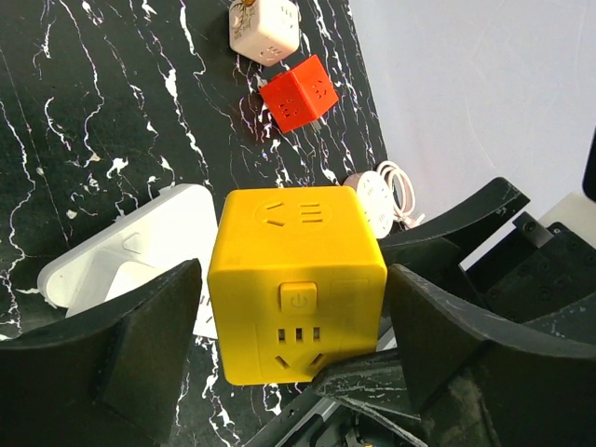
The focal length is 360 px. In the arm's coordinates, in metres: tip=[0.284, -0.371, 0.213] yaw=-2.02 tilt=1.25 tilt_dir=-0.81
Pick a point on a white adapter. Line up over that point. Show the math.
White adapter: pixel (264, 25)
Where the gripper would land: (294, 274)
Gap right in the picture ~ 0.095 m (measured in the arm's xy plane; from this camera angle, the point appears left of the landing spot)
Gap up in the picture ~ 0.268 m
Picture right, in the arm's axes = (cos(yaw), sin(yaw)) = (cos(-2.02), sin(-2.02)) = (-0.434, -0.901)
Picture up, in the arm's axes = (-sin(yaw), cos(yaw)) = (0.901, -0.434)
Move = gap right * picture right + gap up * picture up = 0.095 * (-0.434, -0.901) + 0.268 * (0.901, -0.434) = (0.200, -0.202) m
New position = tip + move = (0.284, -0.371) + (0.200, -0.202) = (0.484, -0.573) m
Length of the move = sqrt(0.200**2 + (-0.202)**2) = 0.284 m
Lined up already (within 0.02 m)? 0.284 >= 0.02, so no
